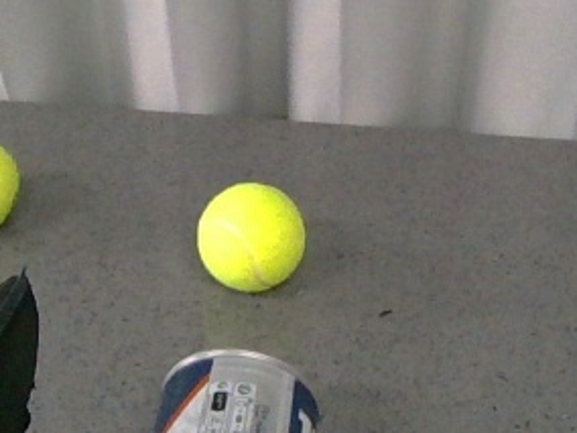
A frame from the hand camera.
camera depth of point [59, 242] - 57 cm
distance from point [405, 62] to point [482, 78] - 7 cm
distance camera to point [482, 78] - 66 cm
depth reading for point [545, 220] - 59 cm
